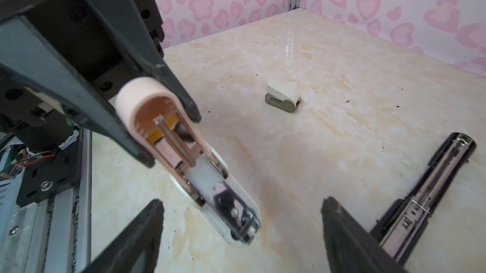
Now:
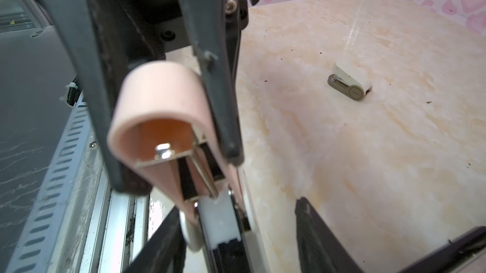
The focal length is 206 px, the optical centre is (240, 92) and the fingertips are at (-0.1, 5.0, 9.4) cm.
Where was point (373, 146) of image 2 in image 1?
[309, 151]
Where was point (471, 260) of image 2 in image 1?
[389, 233]
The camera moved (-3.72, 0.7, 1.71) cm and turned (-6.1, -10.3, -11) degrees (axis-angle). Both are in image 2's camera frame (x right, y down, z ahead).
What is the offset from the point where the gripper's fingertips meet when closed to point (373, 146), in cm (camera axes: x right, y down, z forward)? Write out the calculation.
Same point in image 1: (309, 151)
Lens distortion: small
Without the rotation = (309, 151) rotated by (6.1, 10.3, 11) degrees = (339, 148)
Parallax in x = 339 - 373 = -34 px
Pixels from centre = 339 - 240 = 99 px
Depth = (focal length * move right - pixels from centre * move ahead) / parallax = (206 * (-3.72) - 99 * 1.71) / (-34) = (-766.32 - 169.29) / (-34) = -935.61 / (-34) = 27.5 cm
Right of the camera: about 17.8 cm
Down from the camera: about 6.8 cm
From the fingertips = (right, down, depth) - fingertips = (17.8, 6.8, 27.5) - (-0.1, 5.0, 9.4) = (17.9, 1.8, 18.1) cm
Is that point where the fingertips would close? no
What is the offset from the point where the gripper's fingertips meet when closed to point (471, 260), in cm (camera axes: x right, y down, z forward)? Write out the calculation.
Same point in image 1: (389, 233)
Lens distortion: small
Without the rotation = (389, 233) rotated by (6.1, 10.3, 11) degrees = (407, 251)
Parallax in x = 407 - 471 = -64 px
Pixels from centre = 407 - 240 = 167 px
Depth = (focal length * move right - pixels from centre * move ahead) / parallax = (206 * (-3.72) - 167 * 1.71) / (-64) = (-766.32 - 285.57) / (-64) = -1051.89 / (-64) = 16.4 cm
Right of the camera: about 18.5 cm
Down from the camera: about 12.6 cm
From the fingertips = (right, down, depth) - fingertips = (18.5, 12.6, 16.4) - (-0.1, 5.0, 9.4) = (18.6, 7.6, 7.0) cm
Is that point where the fingertips would close? no
